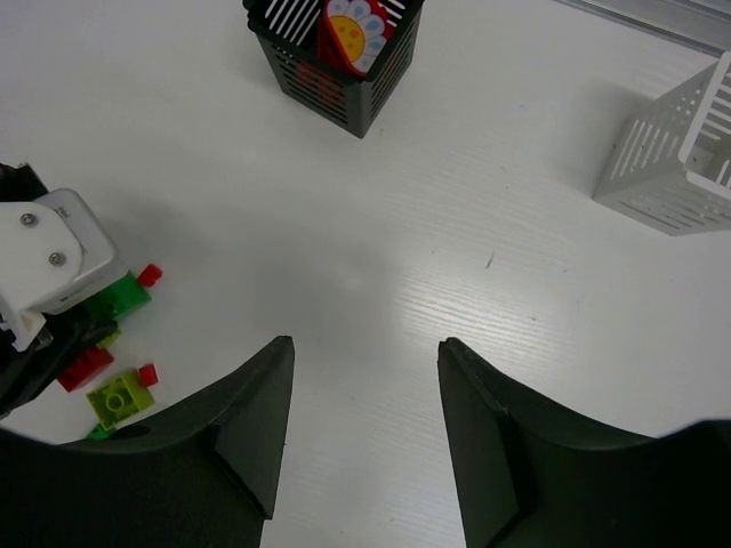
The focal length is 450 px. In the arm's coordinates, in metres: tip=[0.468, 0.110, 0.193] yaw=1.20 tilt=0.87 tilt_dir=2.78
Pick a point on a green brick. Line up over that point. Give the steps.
Green brick: at (122, 396)
Where the gripper would land: (369, 310)
Error right in the picture ~ -0.187 m
Error up in the picture ~ -0.064 m
Picture right, in the arm's axes = (cos(yaw), sin(yaw)) = (cos(1.20), sin(1.20)) = (0.362, 0.932)
Picture up, in the arm's axes = (-sin(yaw), cos(yaw)) = (-0.932, 0.362)
Move = error right * picture right + error up * picture up = -0.187 * (0.362, 0.932) + (-0.064) * (-0.932, 0.362) = (-0.008, -0.197) m
Goal = tip + move = (0.468, 0.110) + (-0.008, -0.197) = (0.460, -0.087) m
Length of the move = sqrt((-0.008)**2 + (-0.197)**2) = 0.197 m
Lined up before moving (within 0.02 m)? 0.197 >= 0.02, so no
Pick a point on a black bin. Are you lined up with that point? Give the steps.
Black bin: at (286, 25)
Where the gripper would land: (369, 310)
Error right in the picture ~ -0.053 m
Error up in the picture ~ 0.189 m
Picture right, in the arm's axes = (cos(yaw), sin(yaw)) = (cos(1.20), sin(1.20)) = (0.362, 0.932)
Picture up, in the arm's axes = (-sin(yaw), cos(yaw)) = (-0.932, 0.362)
Move = error right * picture right + error up * picture up = -0.053 * (0.362, 0.932) + 0.189 * (-0.932, 0.362) = (-0.195, 0.019) m
Goal = tip + move = (0.468, 0.110) + (-0.195, 0.019) = (0.273, 0.129) m
Length of the move = sqrt((-0.195)**2 + 0.019**2) = 0.196 m
Lined up (within 0.02 m)? 0.196 >= 0.02, so no
